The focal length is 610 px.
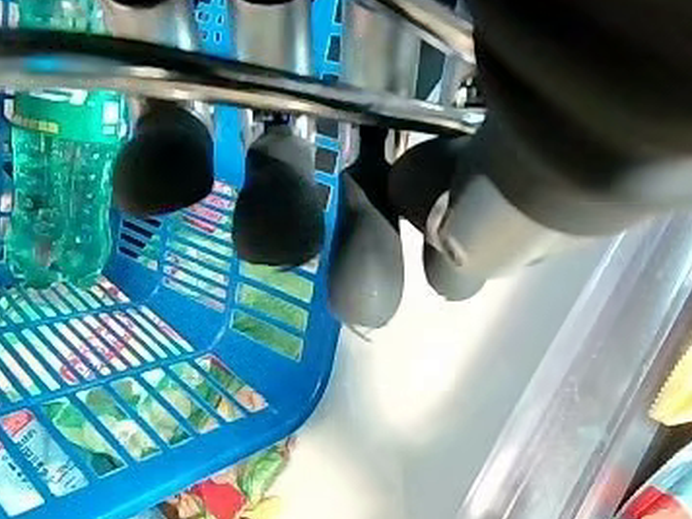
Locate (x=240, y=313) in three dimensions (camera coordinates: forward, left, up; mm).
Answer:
(357, 64, -33)

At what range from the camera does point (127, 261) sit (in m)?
0.390

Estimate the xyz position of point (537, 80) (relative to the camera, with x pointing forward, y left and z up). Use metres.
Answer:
(0.067, -0.020, 0.019)

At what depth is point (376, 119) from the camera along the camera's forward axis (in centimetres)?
11.4

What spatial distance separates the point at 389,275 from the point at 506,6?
72 millimetres

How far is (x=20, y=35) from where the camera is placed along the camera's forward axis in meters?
0.068

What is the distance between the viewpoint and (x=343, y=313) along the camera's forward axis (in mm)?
133

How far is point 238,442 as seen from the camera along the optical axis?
11.56 inches

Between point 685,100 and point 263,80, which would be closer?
point 685,100

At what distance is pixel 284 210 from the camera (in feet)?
0.427

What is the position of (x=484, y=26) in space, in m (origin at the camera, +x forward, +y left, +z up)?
(0.068, -0.015, 0.025)

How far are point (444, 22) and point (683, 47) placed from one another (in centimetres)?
5.5

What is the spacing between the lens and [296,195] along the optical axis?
5.19 inches

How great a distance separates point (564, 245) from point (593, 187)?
2.2 centimetres

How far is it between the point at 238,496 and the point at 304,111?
433 millimetres

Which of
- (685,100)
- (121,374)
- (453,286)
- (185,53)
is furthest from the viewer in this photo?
(121,374)

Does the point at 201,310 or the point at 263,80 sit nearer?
the point at 263,80

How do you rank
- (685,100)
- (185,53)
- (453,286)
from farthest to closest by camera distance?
(453,286)
(185,53)
(685,100)

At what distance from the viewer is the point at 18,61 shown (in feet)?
0.217

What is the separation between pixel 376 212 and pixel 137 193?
0.050m

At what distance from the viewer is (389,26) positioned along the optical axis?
0.116 metres

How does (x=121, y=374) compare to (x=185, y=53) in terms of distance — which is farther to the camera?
(x=121, y=374)

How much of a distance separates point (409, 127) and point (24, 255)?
0.963 ft
